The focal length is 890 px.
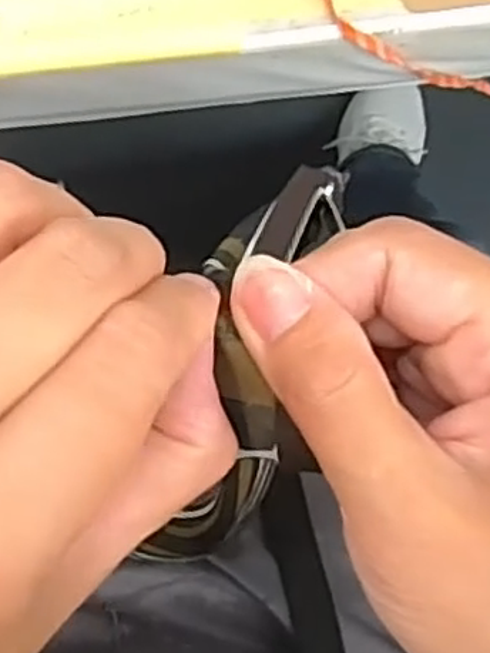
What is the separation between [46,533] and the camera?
13.1 centimetres

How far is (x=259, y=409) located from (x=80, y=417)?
6.0cm

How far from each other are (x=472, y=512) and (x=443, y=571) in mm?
12

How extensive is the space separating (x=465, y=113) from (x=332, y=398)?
3.025 ft

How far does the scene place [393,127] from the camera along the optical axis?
3.368ft

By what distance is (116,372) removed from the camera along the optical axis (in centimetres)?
14.0

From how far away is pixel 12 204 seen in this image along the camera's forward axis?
0.483ft

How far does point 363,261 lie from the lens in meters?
0.180

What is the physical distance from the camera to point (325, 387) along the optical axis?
0.169 meters

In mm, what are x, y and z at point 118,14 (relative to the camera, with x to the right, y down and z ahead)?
(-47, -116, 324)

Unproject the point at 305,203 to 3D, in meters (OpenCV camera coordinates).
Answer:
(0.027, -0.057, 0.415)

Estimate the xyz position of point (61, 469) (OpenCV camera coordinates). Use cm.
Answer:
(-2.8, 2.2, 13.3)

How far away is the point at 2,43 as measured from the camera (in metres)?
0.319

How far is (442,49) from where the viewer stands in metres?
0.353

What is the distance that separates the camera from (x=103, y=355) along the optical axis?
140 millimetres
